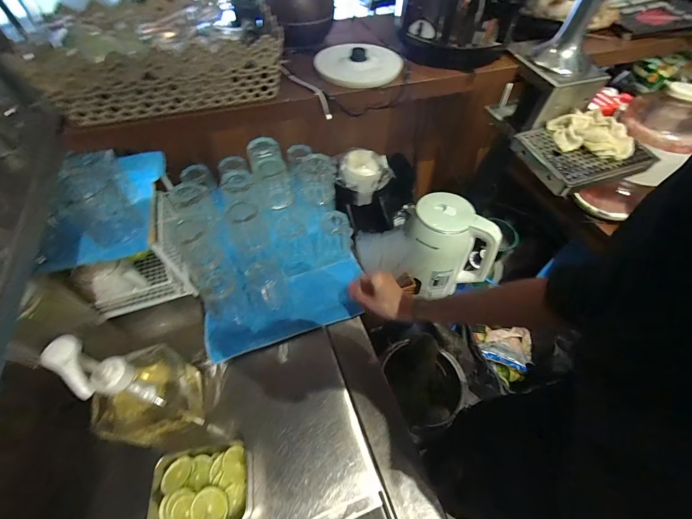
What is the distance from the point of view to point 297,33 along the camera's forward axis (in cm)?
62.3

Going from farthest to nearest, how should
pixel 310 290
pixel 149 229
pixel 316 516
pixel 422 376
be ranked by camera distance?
pixel 422 376 → pixel 310 290 → pixel 149 229 → pixel 316 516

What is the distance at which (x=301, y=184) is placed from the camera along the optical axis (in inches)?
26.21

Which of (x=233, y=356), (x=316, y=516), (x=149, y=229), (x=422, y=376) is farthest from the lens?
(x=422, y=376)

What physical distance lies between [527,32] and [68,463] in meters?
1.260

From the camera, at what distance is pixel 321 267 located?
0.717m

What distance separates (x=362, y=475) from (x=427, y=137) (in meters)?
0.819

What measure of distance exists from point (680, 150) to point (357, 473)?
2.975ft

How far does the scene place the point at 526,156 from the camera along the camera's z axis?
0.624 m

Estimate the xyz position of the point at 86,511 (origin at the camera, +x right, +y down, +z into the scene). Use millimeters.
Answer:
(-422, 410, 506)

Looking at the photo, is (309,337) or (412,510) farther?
(309,337)

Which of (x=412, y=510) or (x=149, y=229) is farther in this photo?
(x=149, y=229)

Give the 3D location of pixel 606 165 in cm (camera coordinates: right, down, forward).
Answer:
(50.4, -18.1, 60.2)

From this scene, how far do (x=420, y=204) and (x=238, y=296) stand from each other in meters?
0.446

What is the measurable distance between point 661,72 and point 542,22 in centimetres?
46.7

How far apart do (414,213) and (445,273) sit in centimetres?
16.7

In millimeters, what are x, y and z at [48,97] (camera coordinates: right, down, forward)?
(-398, -218, 417)

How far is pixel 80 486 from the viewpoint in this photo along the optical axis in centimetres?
52.4

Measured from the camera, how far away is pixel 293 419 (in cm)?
55.0

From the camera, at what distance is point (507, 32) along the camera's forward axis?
59.9cm

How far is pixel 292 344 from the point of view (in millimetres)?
626

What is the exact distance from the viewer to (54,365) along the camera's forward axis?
320mm
